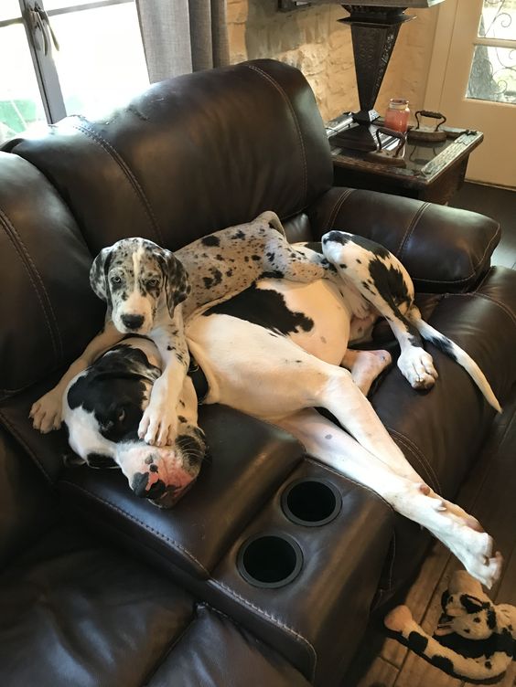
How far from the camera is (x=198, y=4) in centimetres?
208

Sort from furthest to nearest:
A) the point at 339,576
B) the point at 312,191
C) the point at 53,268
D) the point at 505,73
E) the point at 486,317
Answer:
the point at 505,73 > the point at 312,191 > the point at 486,317 > the point at 53,268 > the point at 339,576

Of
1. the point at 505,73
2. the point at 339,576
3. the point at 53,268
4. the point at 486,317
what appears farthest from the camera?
the point at 505,73

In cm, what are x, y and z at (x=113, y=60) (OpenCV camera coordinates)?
(-59, -116, 241)

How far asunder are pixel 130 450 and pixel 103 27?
73.7 inches

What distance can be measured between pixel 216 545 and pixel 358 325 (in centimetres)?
104

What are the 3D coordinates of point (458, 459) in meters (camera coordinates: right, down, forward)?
(0.54, 0.31, 1.59)

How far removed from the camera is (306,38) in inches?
125

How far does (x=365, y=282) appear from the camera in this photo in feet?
6.15

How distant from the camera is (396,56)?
13.4 ft

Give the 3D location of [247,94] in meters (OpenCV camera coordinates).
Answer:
(-0.04, -0.83, 1.96)

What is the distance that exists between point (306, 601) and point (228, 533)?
0.65 ft

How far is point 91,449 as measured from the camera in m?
1.27

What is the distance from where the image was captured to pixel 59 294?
1.37 meters

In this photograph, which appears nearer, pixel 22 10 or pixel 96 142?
pixel 96 142

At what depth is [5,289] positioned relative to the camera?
4.19 ft

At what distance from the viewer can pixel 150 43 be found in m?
2.05

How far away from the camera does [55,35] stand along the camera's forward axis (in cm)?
211

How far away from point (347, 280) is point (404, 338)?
277mm

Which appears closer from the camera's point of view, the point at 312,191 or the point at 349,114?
the point at 312,191

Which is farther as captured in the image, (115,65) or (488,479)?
(115,65)

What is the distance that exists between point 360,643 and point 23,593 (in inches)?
34.3

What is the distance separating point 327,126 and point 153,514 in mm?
2199
